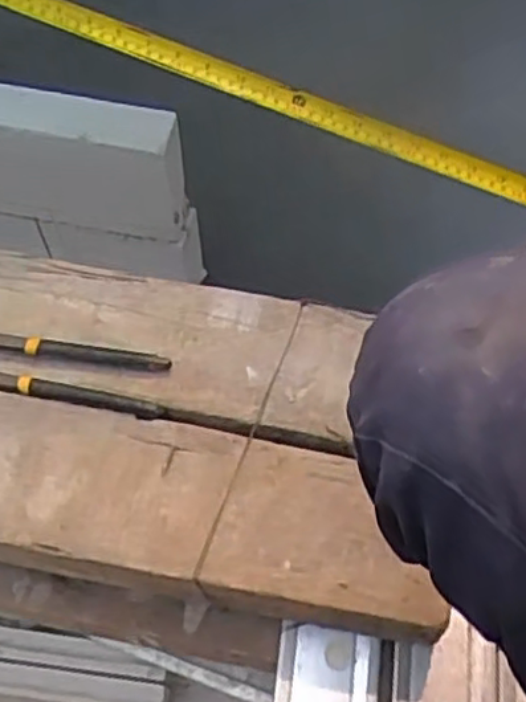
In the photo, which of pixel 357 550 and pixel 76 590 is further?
pixel 76 590

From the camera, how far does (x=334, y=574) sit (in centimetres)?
58.4

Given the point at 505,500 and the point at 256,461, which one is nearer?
the point at 505,500

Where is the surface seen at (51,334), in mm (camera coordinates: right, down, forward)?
(-175, -15, 698)

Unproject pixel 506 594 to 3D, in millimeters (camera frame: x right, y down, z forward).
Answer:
(98, 97, 330)

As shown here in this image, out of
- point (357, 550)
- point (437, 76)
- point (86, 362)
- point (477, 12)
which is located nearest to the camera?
point (357, 550)

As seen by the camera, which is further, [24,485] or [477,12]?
[477,12]

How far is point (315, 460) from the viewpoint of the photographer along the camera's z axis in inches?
24.64

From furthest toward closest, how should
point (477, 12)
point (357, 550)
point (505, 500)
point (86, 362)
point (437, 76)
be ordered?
point (437, 76)
point (477, 12)
point (86, 362)
point (357, 550)
point (505, 500)

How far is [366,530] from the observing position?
23.44 inches

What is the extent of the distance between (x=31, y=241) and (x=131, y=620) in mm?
743

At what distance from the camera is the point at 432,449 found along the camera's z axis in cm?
31.1

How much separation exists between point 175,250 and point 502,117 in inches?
24.08

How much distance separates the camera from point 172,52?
2.101 ft

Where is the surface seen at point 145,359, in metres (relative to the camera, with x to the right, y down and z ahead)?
(-0.092, 0.006, 0.658)

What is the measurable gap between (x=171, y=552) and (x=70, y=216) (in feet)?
2.376

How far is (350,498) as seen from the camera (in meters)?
0.609

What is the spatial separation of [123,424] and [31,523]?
94 mm

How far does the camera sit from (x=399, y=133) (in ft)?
2.059

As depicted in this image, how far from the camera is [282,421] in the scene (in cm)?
63.3

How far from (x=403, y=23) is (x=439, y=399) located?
3.071 ft

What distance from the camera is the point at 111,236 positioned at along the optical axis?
1230 mm

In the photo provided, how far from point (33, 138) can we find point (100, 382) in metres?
0.515
